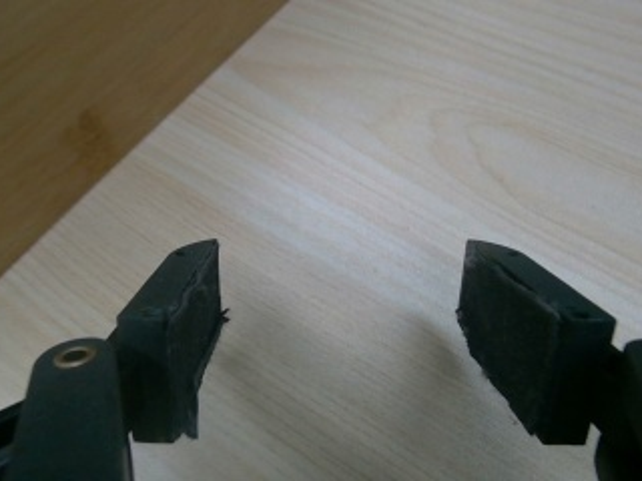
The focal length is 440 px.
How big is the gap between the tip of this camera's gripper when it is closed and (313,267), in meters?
0.012

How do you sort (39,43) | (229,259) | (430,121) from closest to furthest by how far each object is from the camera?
1. (39,43)
2. (229,259)
3. (430,121)

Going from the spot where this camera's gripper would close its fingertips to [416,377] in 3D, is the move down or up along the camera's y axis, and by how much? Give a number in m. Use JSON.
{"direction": "down", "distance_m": 0.028}

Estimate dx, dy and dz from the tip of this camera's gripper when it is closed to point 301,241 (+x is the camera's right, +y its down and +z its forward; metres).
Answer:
(-0.010, -0.006, 0.014)

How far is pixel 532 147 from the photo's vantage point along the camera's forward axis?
0.476 feet

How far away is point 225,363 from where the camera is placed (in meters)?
0.110

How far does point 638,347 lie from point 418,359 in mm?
53

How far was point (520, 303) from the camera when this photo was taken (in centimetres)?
7.5

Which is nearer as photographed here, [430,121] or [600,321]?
[600,321]

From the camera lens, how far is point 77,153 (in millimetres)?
122

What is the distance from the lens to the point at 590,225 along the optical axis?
0.131m

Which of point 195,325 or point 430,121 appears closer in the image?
point 195,325

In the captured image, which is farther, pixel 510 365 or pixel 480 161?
pixel 480 161

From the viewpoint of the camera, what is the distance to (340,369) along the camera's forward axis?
0.110 meters

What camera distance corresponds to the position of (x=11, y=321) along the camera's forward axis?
0.372 ft

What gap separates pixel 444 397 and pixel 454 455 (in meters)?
0.013

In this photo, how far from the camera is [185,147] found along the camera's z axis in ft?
0.467

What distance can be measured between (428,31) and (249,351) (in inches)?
5.50

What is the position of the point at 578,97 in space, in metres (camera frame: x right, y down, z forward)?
(0.090, -0.051, 0.156)

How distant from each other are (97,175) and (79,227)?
0.057 ft

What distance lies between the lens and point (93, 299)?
117 mm

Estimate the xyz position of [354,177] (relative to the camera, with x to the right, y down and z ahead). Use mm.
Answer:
(10, -20, 138)

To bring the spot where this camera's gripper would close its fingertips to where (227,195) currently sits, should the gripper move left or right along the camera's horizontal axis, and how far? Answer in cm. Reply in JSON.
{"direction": "left", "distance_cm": 3.3}

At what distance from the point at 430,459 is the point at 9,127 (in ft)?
0.414

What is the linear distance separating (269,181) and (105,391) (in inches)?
3.58

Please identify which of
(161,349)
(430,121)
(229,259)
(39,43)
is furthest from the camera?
(430,121)

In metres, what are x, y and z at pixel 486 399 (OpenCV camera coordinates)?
(0.040, 0.039, 0.107)
